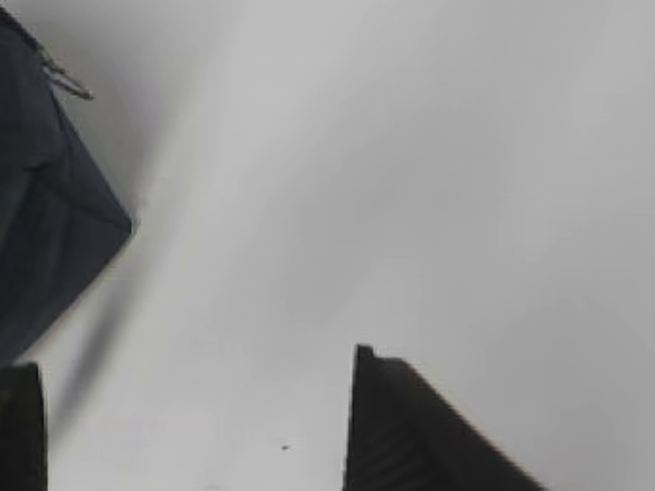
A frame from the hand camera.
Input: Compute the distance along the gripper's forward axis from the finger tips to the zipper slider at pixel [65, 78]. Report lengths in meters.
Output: 0.319 m
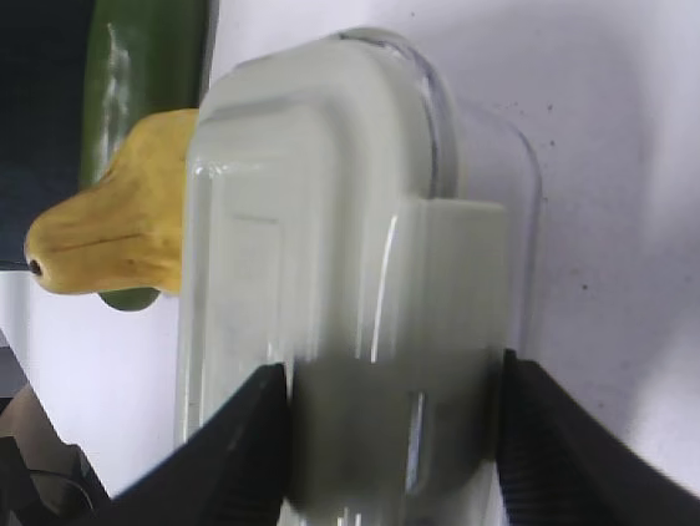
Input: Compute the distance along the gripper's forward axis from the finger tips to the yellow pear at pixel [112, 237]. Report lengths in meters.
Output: 0.082 m
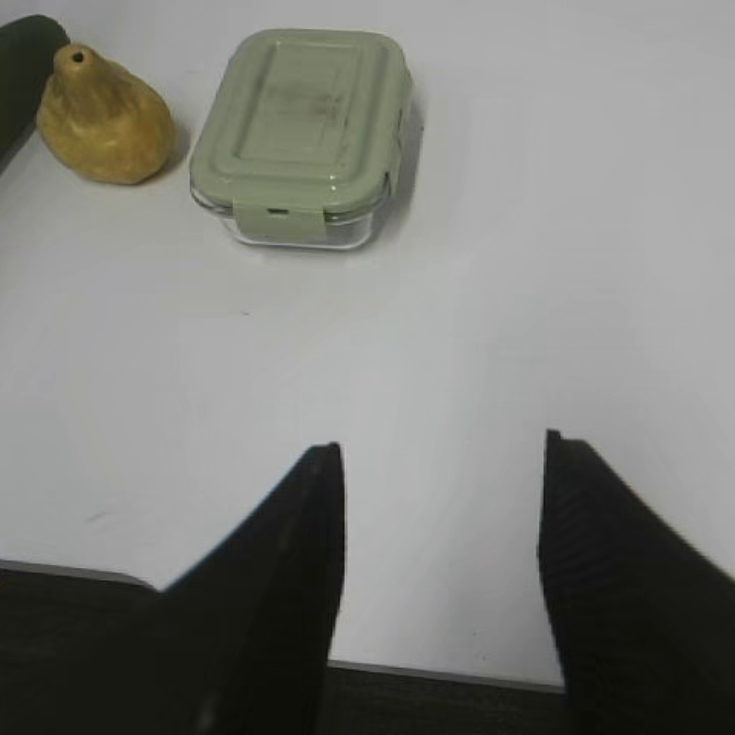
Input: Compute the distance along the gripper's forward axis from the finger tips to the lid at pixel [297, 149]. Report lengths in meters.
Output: 0.298 m
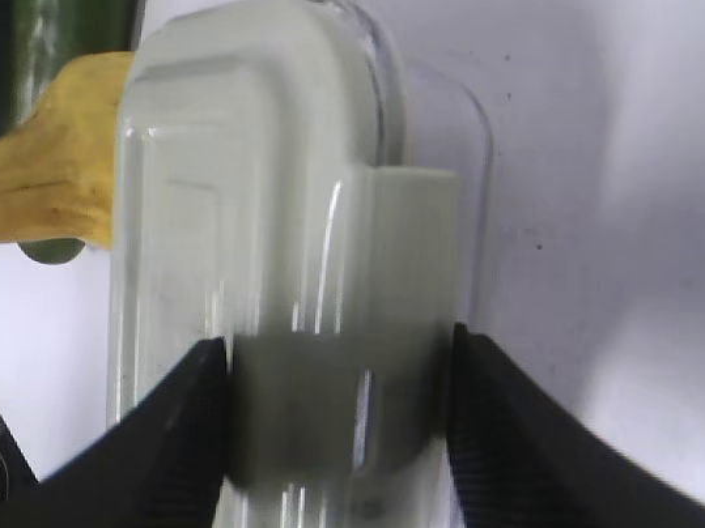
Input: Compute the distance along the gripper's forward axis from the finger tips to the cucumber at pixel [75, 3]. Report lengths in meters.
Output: 0.180 m
